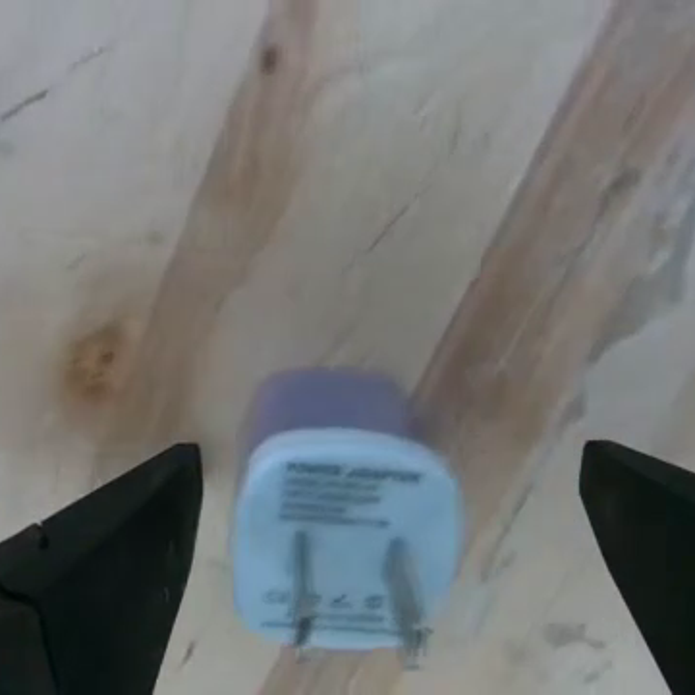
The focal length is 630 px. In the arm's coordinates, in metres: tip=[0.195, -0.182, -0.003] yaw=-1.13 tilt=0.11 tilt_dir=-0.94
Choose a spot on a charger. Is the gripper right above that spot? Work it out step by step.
Charger: at (350, 508)
Spot straight below the gripper: (389, 463)
Offset right in the image: about -0.011 m
Offset up in the image: about 0.011 m, after correcting for the viewing angle (in raw pixels, the point is below the landing spot)
Image right, in the arm's axes = (cos(yaw), sin(yaw)) = (cos(-1.13), sin(-1.13)) = (0.427, -0.904)
Image up, in the arm's axes = (-sin(yaw), cos(yaw)) = (0.904, 0.427)
Move = offset right * image right + offset up * image up = -0.011 * (0.427, -0.904) + 0.011 * (0.904, 0.427) = (0.005, 0.015) m
Target = tip + move = (0.195, -0.182) + (0.005, 0.015) = (0.200, -0.167) m
Distance to move = sqrt(0.005^2 + 0.015^2) = 0.016 m
Lined up (within 0.02 m)? 0.016 < 0.02, so yes
